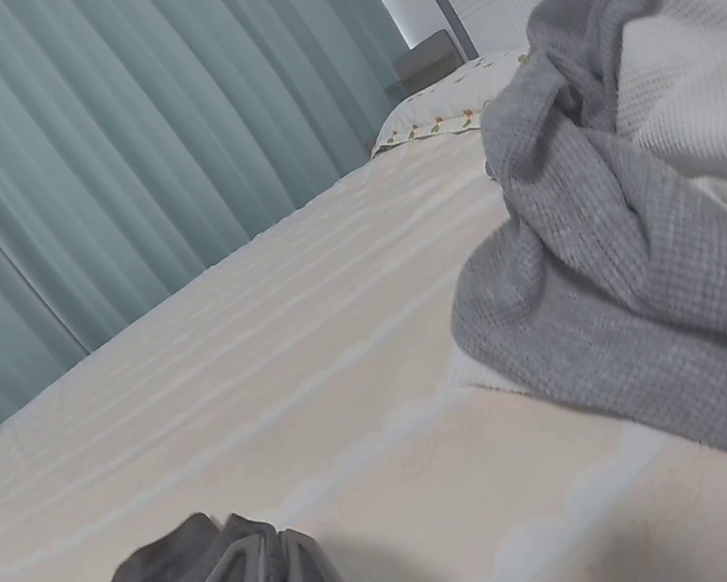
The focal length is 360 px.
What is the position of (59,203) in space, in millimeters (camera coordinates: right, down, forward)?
(-1039, -360, 982)

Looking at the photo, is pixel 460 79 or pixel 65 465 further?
pixel 460 79

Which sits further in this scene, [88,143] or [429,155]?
[88,143]

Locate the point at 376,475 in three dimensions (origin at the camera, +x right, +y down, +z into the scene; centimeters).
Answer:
(0.8, 7.3, 13.6)

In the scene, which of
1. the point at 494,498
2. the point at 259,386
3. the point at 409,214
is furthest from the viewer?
the point at 409,214

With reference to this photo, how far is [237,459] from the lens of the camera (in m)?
0.178

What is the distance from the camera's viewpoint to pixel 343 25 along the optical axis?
1257mm

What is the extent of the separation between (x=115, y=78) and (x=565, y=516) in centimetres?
149.3

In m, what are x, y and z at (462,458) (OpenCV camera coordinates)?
(0.040, 0.061, 0.129)

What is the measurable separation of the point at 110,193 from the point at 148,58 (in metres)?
0.502

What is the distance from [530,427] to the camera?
0.422 feet

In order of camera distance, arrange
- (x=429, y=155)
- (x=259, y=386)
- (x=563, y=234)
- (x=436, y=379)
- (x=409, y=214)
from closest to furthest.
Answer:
(x=563, y=234), (x=436, y=379), (x=259, y=386), (x=409, y=214), (x=429, y=155)

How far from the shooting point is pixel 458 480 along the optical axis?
0.395 feet

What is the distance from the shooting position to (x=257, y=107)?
119.8 centimetres

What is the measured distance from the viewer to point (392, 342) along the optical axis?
215mm

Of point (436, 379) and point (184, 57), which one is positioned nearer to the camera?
point (436, 379)

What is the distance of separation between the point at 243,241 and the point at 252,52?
688mm

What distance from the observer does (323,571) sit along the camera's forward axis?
0.063 m

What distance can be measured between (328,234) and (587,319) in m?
0.435

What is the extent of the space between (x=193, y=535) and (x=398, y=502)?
0.094 m

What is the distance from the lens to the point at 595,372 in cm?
11.5

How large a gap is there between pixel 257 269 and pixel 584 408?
0.536 meters

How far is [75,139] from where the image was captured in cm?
96.6
